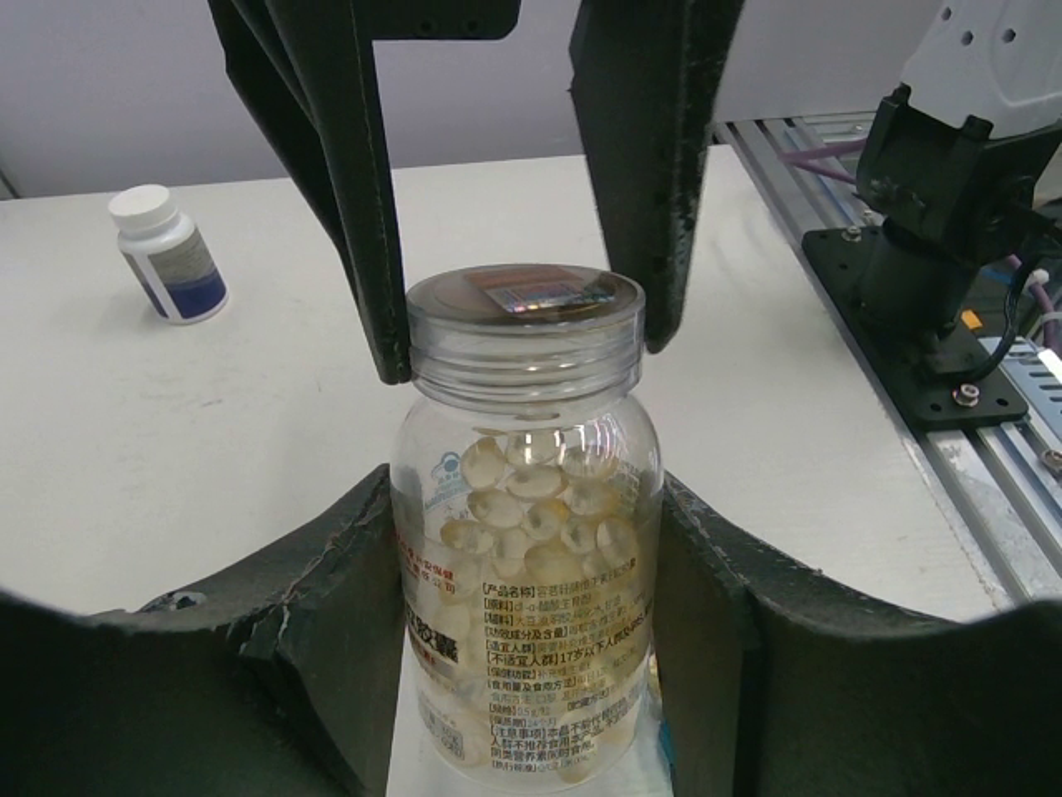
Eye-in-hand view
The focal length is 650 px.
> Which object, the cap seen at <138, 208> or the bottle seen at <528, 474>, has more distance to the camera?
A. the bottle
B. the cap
B.
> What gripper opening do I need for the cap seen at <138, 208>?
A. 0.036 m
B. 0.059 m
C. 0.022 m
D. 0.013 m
A.
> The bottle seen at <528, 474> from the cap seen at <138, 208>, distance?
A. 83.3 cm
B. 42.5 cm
B.
